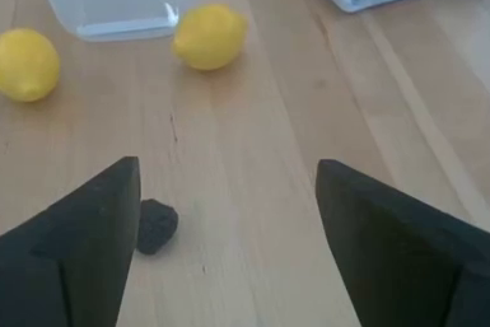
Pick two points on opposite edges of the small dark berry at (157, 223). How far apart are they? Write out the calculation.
Real size ≈ 2.5 cm
Edges: (155, 253), (160, 202)
Size in pixels = √((160 − 155)² + (253 − 202)²) = 51 px
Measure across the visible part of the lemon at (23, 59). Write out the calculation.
Real size ≈ 4.5 cm
Edges: (23, 28), (23, 101)
Size in pixels = 101 − 28 = 73 px
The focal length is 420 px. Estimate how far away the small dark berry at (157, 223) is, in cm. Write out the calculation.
Distance = focal length × real size ÷ size in pixels = 420 × 2.5 ÷ 51 = 20.6 cm
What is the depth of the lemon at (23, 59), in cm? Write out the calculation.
Distance = focal length × real size ÷ size in pixels = 420 × 4.5 ÷ 73 = 25.9 cm
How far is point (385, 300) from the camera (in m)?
0.07
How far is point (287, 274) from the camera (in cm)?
20.6
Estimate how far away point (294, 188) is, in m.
0.23
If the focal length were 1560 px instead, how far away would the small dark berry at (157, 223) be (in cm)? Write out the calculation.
Distance = focal length × real size ÷ size in pixels = 1560 × 2.5 ÷ 51 = 76.5 cm
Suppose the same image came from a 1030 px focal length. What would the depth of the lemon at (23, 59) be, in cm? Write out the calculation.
Distance = focal length × real size ÷ size in pixels = 1030 × 4.5 ÷ 73 = 63.5 cm
